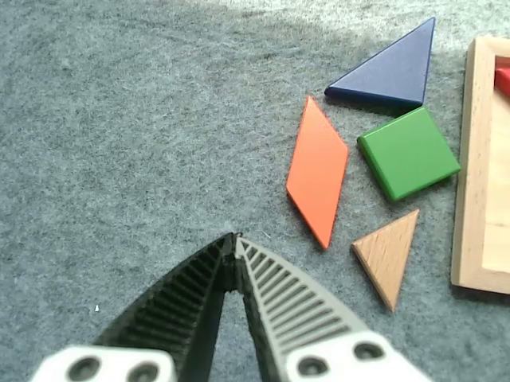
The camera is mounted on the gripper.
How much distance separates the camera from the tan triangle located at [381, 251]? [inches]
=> 6.5 inches
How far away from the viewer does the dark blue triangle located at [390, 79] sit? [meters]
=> 0.176 meters
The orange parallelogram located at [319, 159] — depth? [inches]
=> 6.7 inches
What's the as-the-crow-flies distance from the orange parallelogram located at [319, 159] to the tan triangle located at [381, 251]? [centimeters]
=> 5.0 centimeters
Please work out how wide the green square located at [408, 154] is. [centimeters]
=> 3.6 centimeters
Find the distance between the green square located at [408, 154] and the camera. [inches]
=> 6.7 inches
